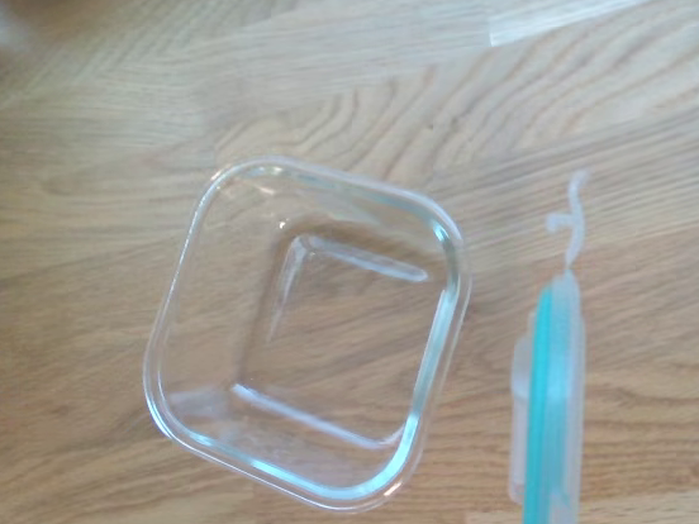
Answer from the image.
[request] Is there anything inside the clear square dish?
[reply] No, the clear dish is empty.
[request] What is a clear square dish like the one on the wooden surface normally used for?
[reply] Storing food
[request] Pick the nearer of pixel (693, 404) and pixel (138, 22). Format: JSON
[reply] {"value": "pixel (693, 404)"}
[request] The empty container located at (308, 332) to pixel (217, 296), how far in cm? Format: JSON
[reply] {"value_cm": 5.4}
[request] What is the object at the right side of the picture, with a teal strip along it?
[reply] It is a clear plastic lid with a teal seal, seen from its edge.
[request] Compute the depth of pixel (217, 296) in camera coordinates. In cm, please. Format: JSON
[reply] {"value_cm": 38.7}
[request] Could you estimate how far pixel (255, 219) is from the camera in cm? Format: JSON
[reply] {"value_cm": 38.4}
